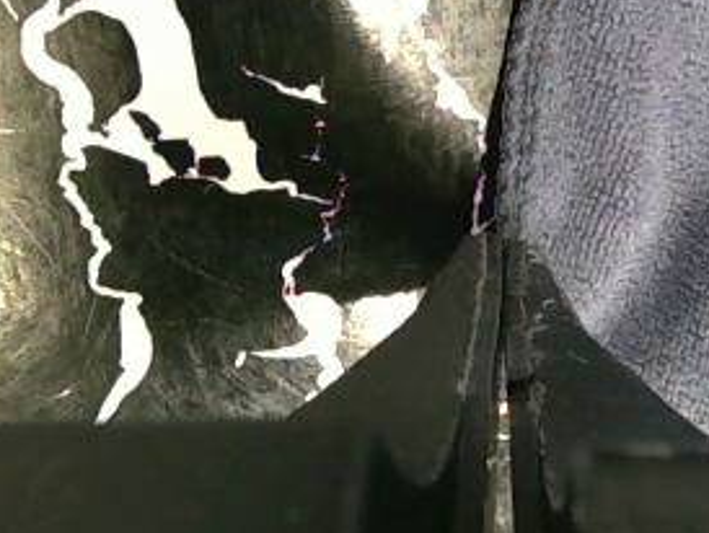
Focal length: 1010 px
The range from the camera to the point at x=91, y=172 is 5.3 in.
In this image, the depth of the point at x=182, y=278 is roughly 5.7 in.
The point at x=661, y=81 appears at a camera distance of 5.6 in.
